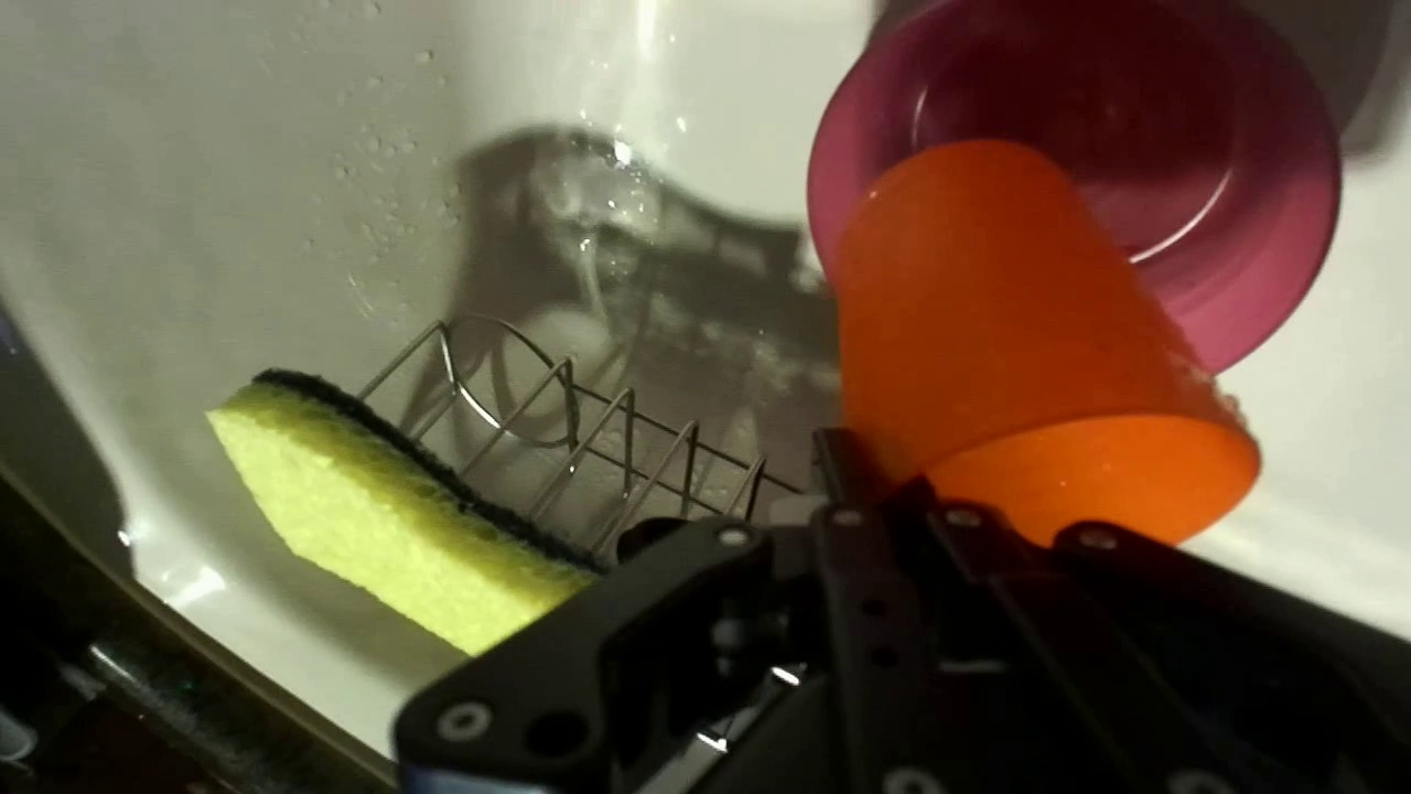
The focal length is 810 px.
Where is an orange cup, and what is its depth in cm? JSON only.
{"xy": [1031, 395], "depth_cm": 13.4}
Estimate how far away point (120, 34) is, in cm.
17.9
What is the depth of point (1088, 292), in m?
0.148
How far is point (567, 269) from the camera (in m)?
0.332
